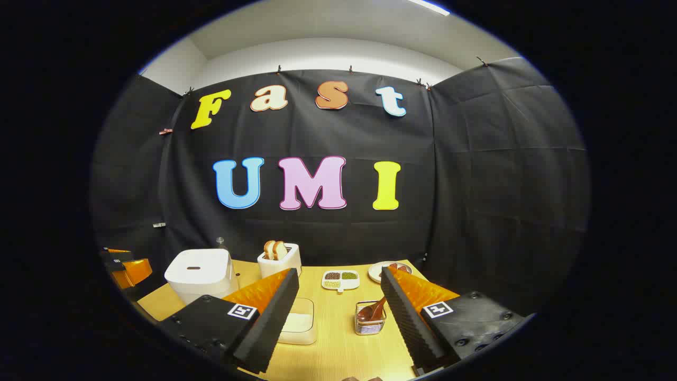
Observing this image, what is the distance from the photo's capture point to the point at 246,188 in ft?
2.73

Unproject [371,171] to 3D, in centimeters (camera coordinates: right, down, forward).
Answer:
(18.0, -15.2, 96.1)

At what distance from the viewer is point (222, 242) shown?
0.64 m

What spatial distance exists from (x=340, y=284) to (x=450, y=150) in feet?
3.59

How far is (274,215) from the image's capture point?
0.87m

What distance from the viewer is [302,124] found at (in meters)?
0.88

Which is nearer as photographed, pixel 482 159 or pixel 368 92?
pixel 482 159

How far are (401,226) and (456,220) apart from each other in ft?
1.19

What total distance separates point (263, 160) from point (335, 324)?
91.1 cm

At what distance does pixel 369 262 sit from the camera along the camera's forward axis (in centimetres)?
96.1

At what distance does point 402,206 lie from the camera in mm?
990

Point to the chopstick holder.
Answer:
(369, 320)

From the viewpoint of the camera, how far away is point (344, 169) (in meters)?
0.94

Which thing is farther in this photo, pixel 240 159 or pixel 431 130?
pixel 431 130

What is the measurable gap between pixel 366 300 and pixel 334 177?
70.0 cm

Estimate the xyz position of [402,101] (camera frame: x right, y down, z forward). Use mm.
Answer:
(458, -777, 1011)

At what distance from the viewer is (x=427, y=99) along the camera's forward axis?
1043mm
